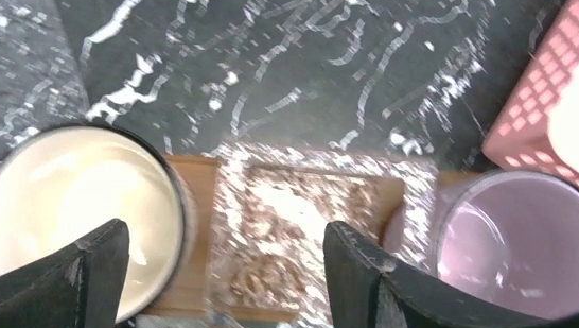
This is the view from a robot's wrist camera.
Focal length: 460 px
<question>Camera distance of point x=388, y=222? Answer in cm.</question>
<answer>29.5 cm</answer>
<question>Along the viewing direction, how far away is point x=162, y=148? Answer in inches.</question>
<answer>12.3 in</answer>
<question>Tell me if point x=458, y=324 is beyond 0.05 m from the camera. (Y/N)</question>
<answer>Y</answer>
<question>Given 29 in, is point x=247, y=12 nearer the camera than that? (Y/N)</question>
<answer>Y</answer>
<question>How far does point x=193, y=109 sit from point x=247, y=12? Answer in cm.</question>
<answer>8.2 cm</answer>
